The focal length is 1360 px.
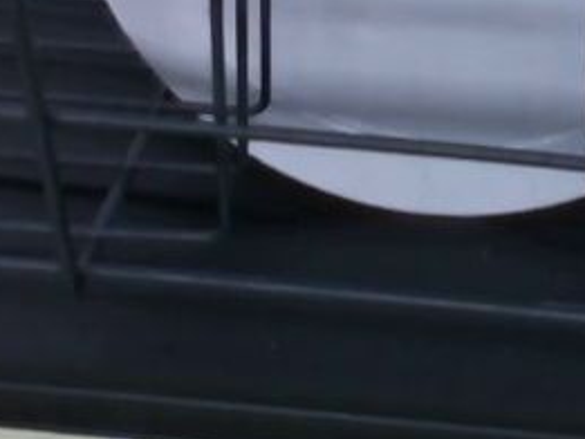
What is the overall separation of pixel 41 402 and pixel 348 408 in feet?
0.268

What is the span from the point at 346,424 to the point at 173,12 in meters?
0.131

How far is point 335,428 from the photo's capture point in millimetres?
359

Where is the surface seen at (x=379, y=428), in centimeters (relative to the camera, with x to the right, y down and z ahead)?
(2.3, 5.5, 35.5)

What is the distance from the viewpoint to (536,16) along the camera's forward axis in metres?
0.399

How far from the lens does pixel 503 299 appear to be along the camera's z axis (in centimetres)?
38.2

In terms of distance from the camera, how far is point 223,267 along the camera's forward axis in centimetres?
39.0

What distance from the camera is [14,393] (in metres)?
0.369

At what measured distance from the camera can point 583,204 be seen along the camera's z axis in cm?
41.2

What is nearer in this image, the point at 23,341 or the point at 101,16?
the point at 23,341

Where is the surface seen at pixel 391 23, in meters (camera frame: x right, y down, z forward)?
(0.029, -0.059, 0.404)

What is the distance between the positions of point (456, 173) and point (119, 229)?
0.321ft

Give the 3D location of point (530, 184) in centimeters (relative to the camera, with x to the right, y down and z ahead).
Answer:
(7.0, -1.0, 39.7)

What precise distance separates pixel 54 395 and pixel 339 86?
12.3 centimetres

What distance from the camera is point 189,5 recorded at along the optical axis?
1.318ft

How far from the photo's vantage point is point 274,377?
0.357 metres

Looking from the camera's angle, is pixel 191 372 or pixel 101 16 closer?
pixel 191 372

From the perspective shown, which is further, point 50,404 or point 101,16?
point 101,16

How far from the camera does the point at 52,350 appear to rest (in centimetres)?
36.6

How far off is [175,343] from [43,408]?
0.039 m

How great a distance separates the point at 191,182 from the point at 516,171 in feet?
0.329
